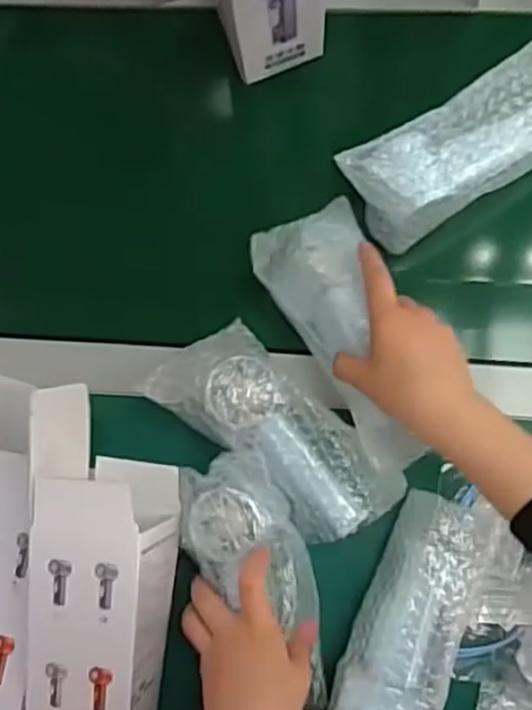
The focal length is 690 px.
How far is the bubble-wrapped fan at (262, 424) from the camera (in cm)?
51.5
